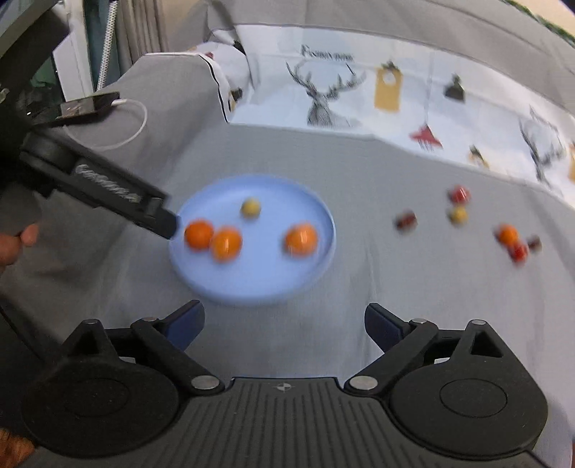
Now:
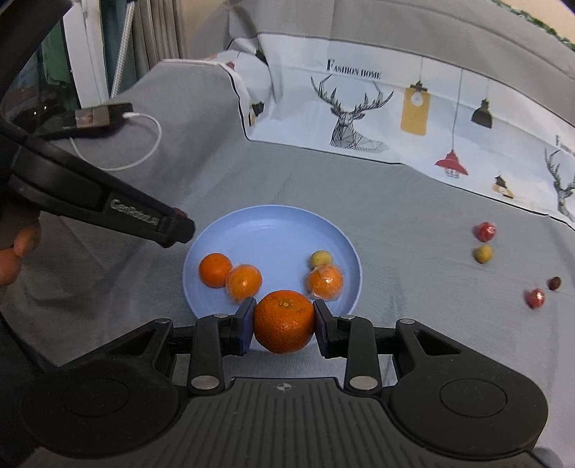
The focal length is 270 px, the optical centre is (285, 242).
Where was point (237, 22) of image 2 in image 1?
[215, 15]
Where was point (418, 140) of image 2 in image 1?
[392, 116]
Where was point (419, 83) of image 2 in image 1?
[391, 63]
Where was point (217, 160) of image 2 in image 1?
[199, 142]
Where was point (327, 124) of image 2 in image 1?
[304, 106]
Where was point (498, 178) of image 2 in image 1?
[472, 149]
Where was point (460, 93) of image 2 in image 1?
[431, 71]
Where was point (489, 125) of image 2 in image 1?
[461, 100]
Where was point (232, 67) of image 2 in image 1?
[211, 57]
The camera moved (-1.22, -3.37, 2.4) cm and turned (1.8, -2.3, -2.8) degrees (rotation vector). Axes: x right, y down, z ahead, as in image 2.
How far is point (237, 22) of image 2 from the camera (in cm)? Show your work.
In image 1: (215, 15)
Lens distortion: too large to triangulate
Depth by eye ≈ 53.8 cm
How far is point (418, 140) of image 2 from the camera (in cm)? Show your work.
In image 1: (392, 116)
Lens distortion: too large to triangulate
Depth by eye ≈ 51.9 cm
